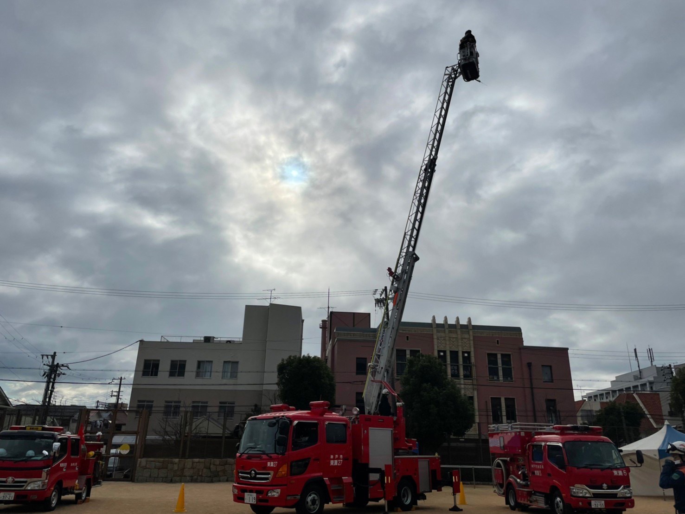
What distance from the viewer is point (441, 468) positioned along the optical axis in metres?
28.9

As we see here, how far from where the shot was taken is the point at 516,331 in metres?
47.0

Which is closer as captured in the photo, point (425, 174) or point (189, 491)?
point (189, 491)

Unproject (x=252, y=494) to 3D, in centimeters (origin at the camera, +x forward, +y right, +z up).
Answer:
(1261, -225, -596)

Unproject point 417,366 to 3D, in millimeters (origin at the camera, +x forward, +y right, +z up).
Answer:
(34149, 5100, -7432)

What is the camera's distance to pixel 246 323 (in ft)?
176

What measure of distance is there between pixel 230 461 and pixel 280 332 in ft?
91.1

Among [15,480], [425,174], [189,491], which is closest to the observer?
[15,480]

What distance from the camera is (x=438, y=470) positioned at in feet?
56.1

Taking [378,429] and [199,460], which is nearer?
[378,429]

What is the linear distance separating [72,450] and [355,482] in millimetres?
8752

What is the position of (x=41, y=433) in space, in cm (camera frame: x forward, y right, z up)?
(1431, -857, -502)

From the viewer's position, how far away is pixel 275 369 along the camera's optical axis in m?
51.4

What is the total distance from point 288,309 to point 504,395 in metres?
23.6

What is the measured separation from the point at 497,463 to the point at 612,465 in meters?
4.55

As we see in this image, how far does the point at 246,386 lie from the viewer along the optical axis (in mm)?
50622

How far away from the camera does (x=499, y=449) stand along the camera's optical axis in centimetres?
1798

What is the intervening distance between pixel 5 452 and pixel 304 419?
8148 mm

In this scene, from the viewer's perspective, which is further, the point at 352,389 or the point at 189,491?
the point at 352,389

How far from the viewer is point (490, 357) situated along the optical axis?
45.8m

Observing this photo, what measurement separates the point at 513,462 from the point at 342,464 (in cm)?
658

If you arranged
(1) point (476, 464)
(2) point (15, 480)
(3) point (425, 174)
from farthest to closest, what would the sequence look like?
(1) point (476, 464), (3) point (425, 174), (2) point (15, 480)

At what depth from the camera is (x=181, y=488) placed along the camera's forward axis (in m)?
13.8
